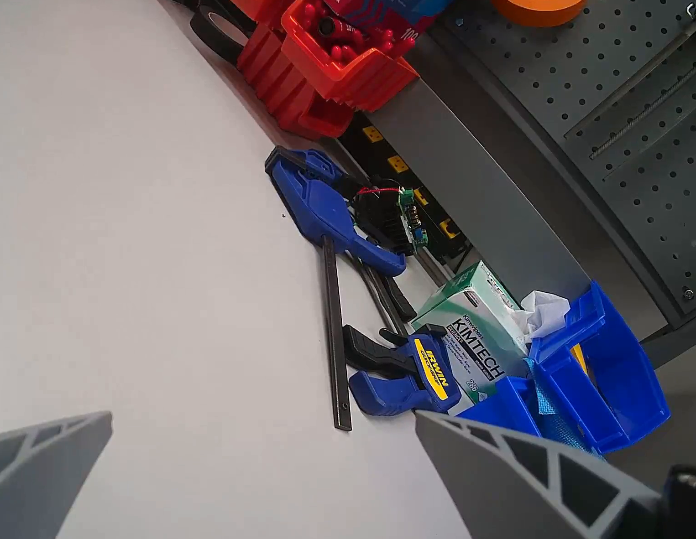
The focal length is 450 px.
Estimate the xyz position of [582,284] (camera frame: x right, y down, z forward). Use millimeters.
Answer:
(268, 15, 522)

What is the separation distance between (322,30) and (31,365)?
16.28 inches

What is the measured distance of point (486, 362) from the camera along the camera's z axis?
460 millimetres

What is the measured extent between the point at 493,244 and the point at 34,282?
49.7cm

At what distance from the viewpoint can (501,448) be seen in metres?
0.084

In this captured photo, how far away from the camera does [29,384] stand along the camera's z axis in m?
0.157

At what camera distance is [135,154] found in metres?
0.310

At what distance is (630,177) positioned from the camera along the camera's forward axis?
1.685 ft

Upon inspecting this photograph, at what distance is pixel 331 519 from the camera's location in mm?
235

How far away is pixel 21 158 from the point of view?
0.225m

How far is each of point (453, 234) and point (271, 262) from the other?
0.333m

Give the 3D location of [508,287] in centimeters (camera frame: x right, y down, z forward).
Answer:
(19.5, 2.1, 55.8)

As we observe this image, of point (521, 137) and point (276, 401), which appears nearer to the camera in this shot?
point (276, 401)

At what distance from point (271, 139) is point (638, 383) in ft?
1.544

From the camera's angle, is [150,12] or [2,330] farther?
[150,12]

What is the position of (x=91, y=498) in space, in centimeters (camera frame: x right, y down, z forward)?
(-9.8, 9.0, 14.9)

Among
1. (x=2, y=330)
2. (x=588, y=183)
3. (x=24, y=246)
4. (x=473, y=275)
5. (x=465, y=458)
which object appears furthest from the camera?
(x=588, y=183)

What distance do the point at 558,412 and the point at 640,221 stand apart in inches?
10.62

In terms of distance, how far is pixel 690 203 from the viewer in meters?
0.491

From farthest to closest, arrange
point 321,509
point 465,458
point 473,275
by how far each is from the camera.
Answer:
point 473,275
point 321,509
point 465,458

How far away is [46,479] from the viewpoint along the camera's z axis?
6.8 centimetres

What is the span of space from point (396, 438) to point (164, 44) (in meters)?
0.482

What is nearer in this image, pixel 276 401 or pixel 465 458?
pixel 465 458
